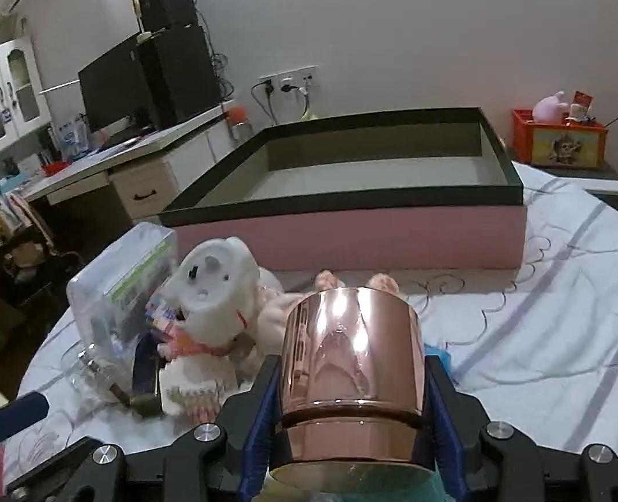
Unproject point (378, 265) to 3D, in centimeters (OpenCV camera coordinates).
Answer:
(4.7, 1.0, 23.8)

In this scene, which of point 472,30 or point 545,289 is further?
point 472,30

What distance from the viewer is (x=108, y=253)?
19.3 centimetres

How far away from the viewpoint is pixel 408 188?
0.669 ft

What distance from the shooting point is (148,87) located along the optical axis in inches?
44.32

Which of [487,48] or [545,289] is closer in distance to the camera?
[545,289]

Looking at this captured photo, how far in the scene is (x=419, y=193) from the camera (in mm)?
202

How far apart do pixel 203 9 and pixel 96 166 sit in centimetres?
77.8

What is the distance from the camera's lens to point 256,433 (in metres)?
0.073

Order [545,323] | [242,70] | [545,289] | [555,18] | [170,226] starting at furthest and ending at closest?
1. [242,70]
2. [555,18]
3. [170,226]
4. [545,289]
5. [545,323]

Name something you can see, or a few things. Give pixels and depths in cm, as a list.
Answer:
- shiny copper-coloured can (352, 331): 8.6 cm
- monitor (115, 87): 136.0 cm
- orange toy box (560, 139): 91.4 cm

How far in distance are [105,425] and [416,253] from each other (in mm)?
229

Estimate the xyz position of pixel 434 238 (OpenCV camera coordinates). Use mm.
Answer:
(78, -8, 214)

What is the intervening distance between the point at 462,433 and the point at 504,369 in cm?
10.2

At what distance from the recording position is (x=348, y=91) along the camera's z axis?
127.6 centimetres

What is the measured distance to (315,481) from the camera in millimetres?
77

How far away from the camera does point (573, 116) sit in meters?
0.919

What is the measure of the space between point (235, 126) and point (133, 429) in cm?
134.1
